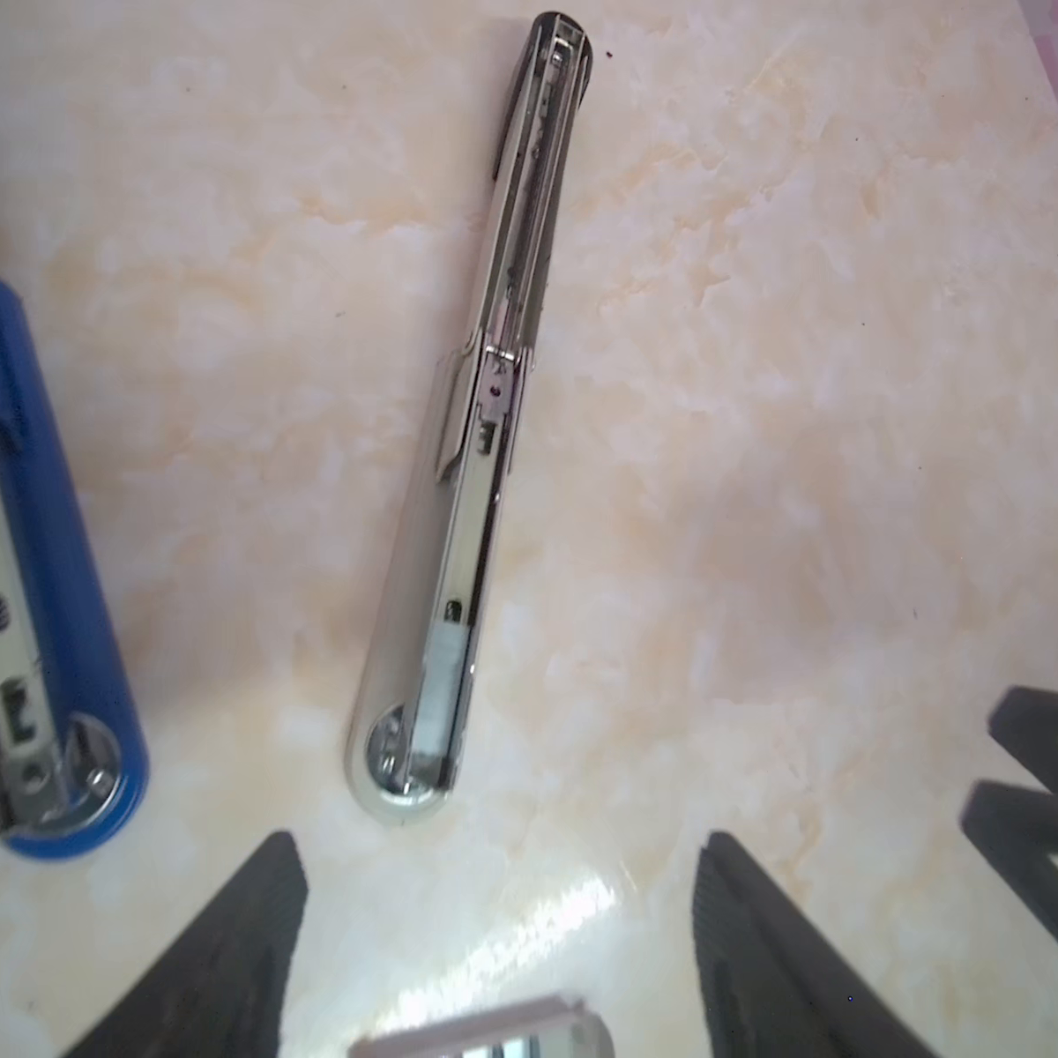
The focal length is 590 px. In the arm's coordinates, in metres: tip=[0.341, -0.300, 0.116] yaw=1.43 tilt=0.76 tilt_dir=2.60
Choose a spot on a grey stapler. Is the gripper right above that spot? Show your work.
Grey stapler: at (476, 459)
Going straight down, the gripper lands at: (376, 773)
Gap right in the picture ≈ 0.027 m
Gap up in the picture ≈ 0.095 m
Picture right, in the arm's axes = (cos(yaw), sin(yaw)) = (cos(1.43), sin(1.43)) = (0.140, 0.990)
Picture up, in the arm's axes = (-sin(yaw), cos(yaw)) = (-0.990, 0.140)
Move = gap right · picture right + gap up · picture up = 0.027 · (0.140, 0.990) + 0.095 · (-0.990, 0.140) = (-0.090, 0.040) m
Target = tip + move = (0.341, -0.300) + (-0.090, 0.040) = (0.251, -0.260) m
Length of the move = √((-0.090)² + 0.040²) = 0.098 m
Lined up (within 0.02 m)? 0.098 ≥ 0.02, so no
